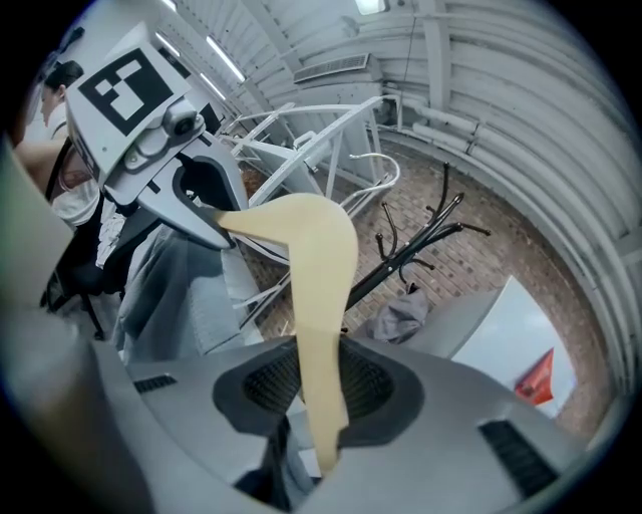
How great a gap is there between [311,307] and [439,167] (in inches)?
60.43

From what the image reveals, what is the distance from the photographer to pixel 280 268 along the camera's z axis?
1.26 meters

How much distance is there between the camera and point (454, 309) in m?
0.44

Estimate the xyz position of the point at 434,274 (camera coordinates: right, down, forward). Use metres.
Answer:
(0.693, 0.105, 0.806)

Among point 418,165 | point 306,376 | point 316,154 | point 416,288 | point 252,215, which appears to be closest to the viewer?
point 306,376

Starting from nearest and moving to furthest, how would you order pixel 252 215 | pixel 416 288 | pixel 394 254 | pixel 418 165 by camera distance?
pixel 252 215
pixel 416 288
pixel 394 254
pixel 418 165

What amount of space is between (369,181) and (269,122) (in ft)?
3.27

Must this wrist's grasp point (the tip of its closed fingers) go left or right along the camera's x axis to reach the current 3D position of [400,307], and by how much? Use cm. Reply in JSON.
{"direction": "right", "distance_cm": 21.5}

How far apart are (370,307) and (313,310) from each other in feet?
2.98

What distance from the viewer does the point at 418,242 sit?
438 mm

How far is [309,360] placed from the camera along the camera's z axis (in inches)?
3.51

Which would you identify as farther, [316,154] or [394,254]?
[316,154]

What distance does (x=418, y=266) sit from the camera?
0.86m

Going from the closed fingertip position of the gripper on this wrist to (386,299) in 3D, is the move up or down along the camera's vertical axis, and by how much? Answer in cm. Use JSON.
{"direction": "down", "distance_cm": 20.9}

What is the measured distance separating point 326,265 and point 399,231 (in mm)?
1032

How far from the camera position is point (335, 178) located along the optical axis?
52.00 inches

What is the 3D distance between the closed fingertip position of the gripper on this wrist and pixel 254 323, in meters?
1.33

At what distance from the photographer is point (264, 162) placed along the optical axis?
1.18m

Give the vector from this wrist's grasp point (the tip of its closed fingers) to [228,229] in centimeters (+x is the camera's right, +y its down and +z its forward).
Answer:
(-8.3, -8.0, 2.4)

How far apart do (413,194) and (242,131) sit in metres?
2.92

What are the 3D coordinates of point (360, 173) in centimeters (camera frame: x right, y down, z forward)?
(30.1, -66.2, 108.2)

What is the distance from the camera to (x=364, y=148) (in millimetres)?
786

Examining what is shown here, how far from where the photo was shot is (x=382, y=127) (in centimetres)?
112.7

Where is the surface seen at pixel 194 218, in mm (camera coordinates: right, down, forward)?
(-109, -33, 105)

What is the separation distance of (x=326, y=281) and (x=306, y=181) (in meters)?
0.79

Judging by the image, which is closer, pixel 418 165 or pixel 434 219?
pixel 434 219

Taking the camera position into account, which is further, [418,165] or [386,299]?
[418,165]
